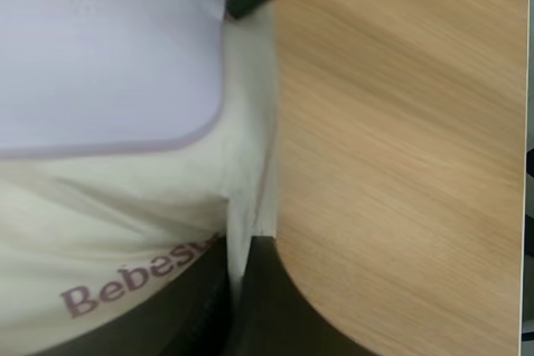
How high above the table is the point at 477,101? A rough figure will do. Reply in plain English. Relative to the table, the height of the point at 477,101 is 0 cm.
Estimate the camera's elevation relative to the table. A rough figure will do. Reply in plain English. The camera is 18 cm above the table.
